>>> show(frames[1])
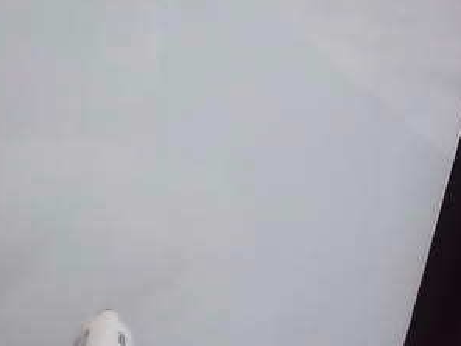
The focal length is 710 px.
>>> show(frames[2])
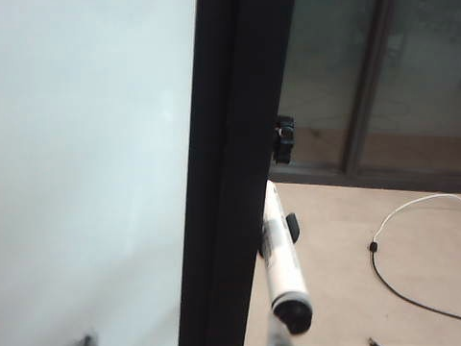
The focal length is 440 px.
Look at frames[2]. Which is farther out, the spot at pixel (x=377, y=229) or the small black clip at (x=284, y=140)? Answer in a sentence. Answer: The spot at pixel (x=377, y=229) is further away.
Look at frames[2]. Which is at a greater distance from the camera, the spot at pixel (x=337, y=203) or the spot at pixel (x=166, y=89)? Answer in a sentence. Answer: My answer is the spot at pixel (x=337, y=203).
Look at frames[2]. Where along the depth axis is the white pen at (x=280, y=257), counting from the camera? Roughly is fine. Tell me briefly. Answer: Estimated at 190 mm.
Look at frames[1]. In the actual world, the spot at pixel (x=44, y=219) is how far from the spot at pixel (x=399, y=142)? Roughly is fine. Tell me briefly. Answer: Around 153 mm, point to point.
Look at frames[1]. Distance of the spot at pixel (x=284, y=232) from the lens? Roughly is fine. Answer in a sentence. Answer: It's roughly 313 mm from the lens.
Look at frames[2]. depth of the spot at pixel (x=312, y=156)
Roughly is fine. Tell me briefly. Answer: 1995 mm.
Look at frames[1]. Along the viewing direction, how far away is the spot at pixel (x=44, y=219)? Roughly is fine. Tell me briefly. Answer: 303 mm.
